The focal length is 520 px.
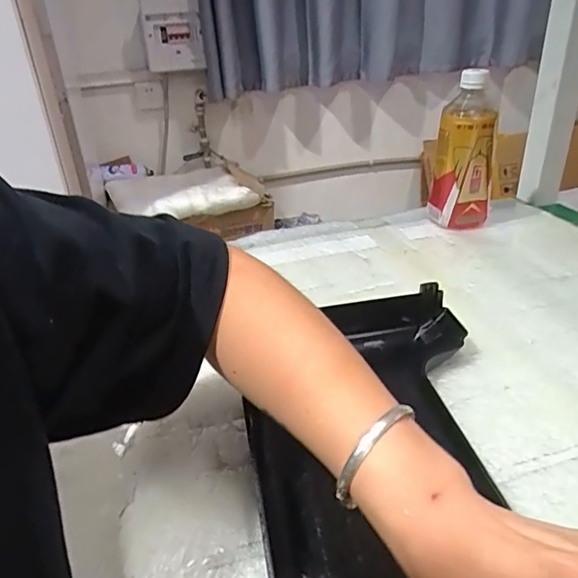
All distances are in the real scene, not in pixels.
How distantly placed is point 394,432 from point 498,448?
150 millimetres

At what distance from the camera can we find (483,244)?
612 millimetres

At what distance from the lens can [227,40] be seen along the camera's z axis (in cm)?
149.2

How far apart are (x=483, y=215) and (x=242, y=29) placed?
4.020 feet

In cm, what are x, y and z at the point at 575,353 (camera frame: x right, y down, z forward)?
(23.9, 5.4, 43.1)

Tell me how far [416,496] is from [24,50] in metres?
1.271

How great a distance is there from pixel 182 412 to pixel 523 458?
0.796 feet

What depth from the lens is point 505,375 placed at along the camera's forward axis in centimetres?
41.4

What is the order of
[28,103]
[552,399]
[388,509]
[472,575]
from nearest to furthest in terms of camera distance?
[472,575] < [388,509] < [552,399] < [28,103]

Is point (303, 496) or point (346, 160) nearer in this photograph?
point (303, 496)

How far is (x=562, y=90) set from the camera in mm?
750

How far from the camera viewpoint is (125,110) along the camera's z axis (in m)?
1.705

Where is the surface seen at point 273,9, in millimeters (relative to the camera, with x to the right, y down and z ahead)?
(-47, -841, 1538)

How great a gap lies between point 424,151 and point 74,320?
81.53 inches

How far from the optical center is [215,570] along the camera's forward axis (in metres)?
0.288

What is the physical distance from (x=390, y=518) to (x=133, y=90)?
171.0 centimetres

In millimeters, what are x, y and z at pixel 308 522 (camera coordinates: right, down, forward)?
(11, 136, 303)

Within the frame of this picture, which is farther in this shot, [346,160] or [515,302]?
[346,160]

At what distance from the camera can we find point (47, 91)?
118.0 cm

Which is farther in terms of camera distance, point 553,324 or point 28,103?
point 28,103

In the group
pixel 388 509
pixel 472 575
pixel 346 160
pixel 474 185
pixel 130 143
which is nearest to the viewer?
pixel 472 575

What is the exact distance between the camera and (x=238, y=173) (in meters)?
1.788

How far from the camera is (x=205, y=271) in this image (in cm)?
29.2
